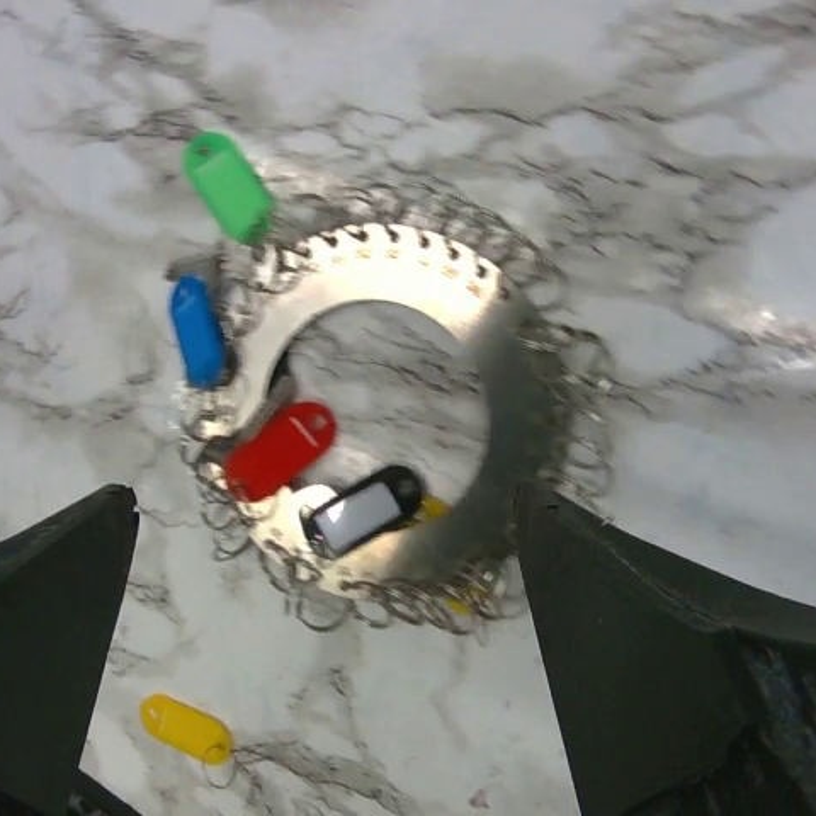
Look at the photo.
<question>The blue key at column 198, row 330: nearer than 7cm to the end effector's fingertips? Format: JSON</question>
<answer>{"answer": false}</answer>
<question>Would moving the gripper 10cm in its pointing direction leave it still before the green key at column 220, row 174? Format: JSON</question>
<answer>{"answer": true}</answer>
<question>Range to the yellow key at column 182, row 726? Give it in centimetres. Format: JSON</question>
<answer>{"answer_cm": 30.2}</answer>
<question>Is the red key at column 293, row 441 beyond where the jaws end up after a 4cm advance along their pointing direction? Format: JSON</question>
<answer>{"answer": true}</answer>
<question>The yellow key at column 182, row 726 sits on which side of the fingers, left or right? Format: JSON</question>
<answer>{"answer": "left"}</answer>
